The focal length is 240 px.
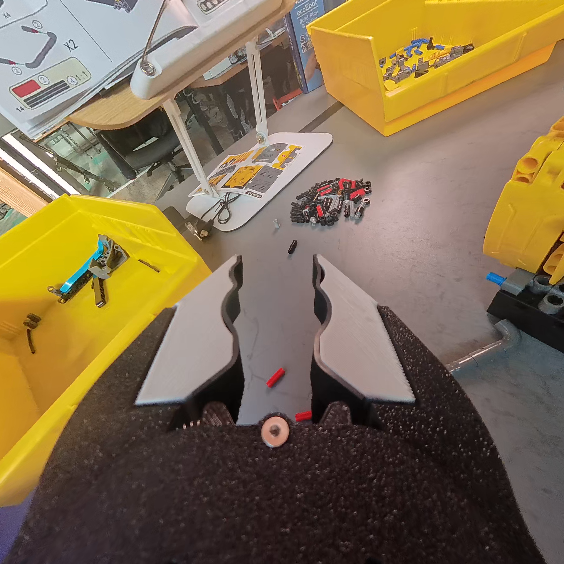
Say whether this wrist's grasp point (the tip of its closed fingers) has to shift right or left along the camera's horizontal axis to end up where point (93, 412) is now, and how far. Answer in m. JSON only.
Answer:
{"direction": "left", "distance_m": 0.047}

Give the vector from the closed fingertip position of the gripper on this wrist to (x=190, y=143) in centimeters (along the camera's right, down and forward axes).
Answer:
(-11.1, -15.4, 13.5)

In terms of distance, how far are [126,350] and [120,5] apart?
0.27m

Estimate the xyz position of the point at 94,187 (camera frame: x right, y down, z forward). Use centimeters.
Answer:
(-261.3, -132.0, 329.6)

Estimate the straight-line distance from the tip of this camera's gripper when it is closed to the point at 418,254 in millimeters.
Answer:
119

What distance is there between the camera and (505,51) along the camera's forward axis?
24.2 cm

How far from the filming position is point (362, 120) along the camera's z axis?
356 mm

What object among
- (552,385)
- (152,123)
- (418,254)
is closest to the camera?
(552,385)

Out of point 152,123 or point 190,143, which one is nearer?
point 190,143

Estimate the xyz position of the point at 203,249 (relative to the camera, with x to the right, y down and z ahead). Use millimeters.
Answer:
(-104, -43, 314)

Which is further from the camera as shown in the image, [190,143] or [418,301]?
[190,143]

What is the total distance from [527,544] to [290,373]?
14.1cm

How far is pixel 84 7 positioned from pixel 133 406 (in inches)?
11.24

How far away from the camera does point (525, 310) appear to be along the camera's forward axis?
127mm

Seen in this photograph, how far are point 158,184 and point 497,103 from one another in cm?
306.3

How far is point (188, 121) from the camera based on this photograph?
3.84 metres

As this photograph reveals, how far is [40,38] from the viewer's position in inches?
6.69

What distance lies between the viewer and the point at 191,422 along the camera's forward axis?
0.06 metres

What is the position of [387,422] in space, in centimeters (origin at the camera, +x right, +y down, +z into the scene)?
(2.6, 3.4, 5.8)

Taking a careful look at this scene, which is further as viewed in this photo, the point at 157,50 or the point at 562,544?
the point at 157,50

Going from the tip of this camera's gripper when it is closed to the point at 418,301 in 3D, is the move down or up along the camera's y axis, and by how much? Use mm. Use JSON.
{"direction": "down", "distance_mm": 29}

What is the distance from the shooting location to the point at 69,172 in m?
3.11

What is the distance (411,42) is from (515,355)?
575mm

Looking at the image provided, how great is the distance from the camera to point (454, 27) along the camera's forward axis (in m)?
0.37

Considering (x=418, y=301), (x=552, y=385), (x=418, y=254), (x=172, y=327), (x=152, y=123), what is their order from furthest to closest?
(x=152, y=123) > (x=418, y=254) > (x=418, y=301) > (x=552, y=385) > (x=172, y=327)

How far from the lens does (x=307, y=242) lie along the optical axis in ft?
0.82

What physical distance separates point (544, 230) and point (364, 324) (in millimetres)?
90
